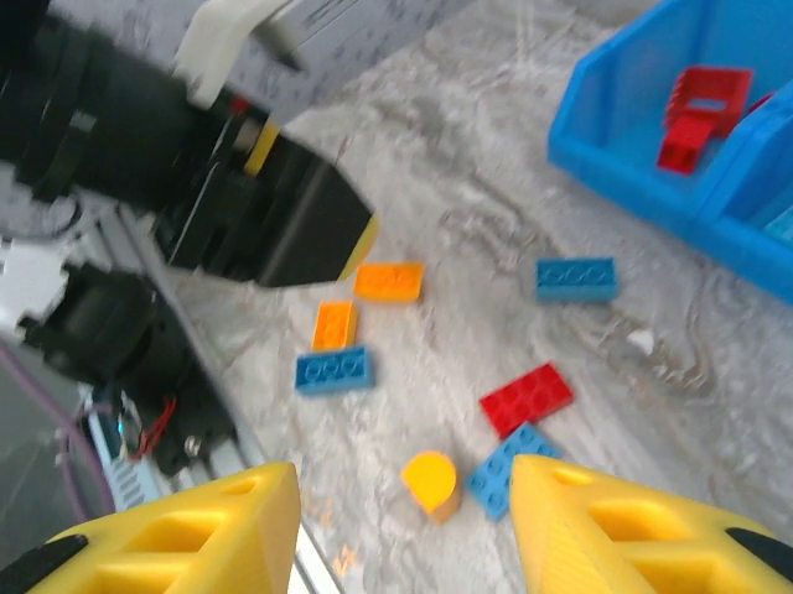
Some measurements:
sideways offset of the orange-yellow brick @ [394, 284] from fingertips ... Left: 0.3 centimeters
the blue brick @ [331, 371] L-R distance from jaws ... Left: 5.8 centimeters
TCP approach offset of the blue brick @ [331, 371] ... 28.1 centimeters
